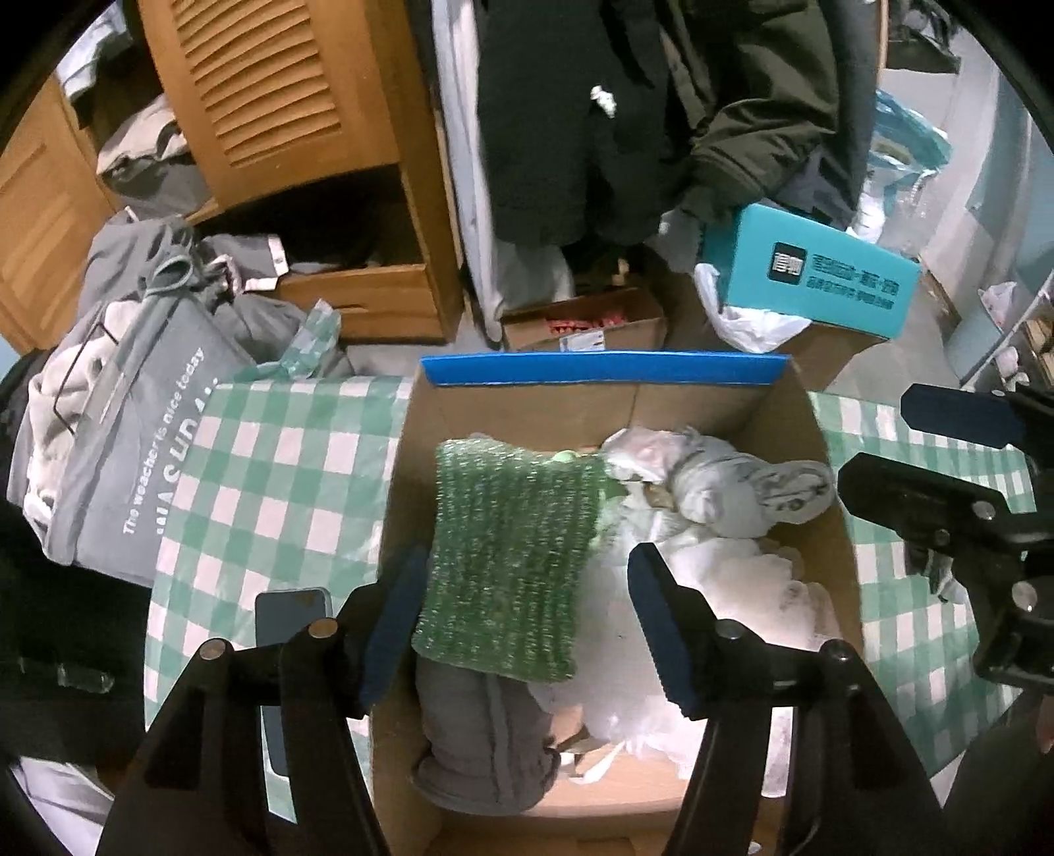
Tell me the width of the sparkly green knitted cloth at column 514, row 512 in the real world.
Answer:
6.5 cm.
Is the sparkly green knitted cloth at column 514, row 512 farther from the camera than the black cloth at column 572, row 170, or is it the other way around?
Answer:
The black cloth.
